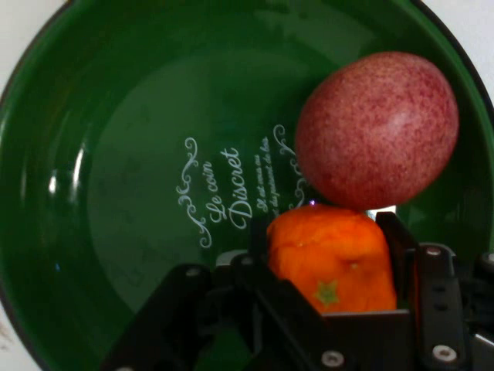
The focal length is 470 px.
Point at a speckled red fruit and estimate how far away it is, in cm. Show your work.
Location: (376, 137)
Endpoints: (307, 178), (449, 84)
Apparent size = sqrt((449 - 307)^2 + (178 - 84)^2) = 170 px
True size: about 6.2 cm
Depth = focal length * true size / apparent size = 470 * 6.2 / 170 = 17.1 cm
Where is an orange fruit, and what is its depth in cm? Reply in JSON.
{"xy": [328, 249], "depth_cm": 16.4}
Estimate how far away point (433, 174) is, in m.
0.169
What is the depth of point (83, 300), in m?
0.230
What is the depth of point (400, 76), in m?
0.165
